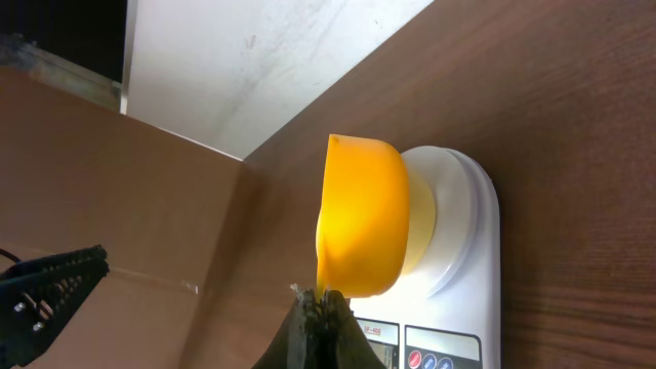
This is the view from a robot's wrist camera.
Prompt: Estimate the distance between the camera and the point at (245,189).
Options: 2.18 m | 0.93 m | 1.42 m
Response: 0.93 m

Prompt: Does the point at (381,84) sit beyond the 0.3 m mark from the camera?
Options: No | Yes
Response: Yes

Prompt: Checking: how far is the point at (228,57) from my camera right now?
Options: 1.40 m | 0.65 m | 0.30 m | 3.03 m
Response: 0.65 m

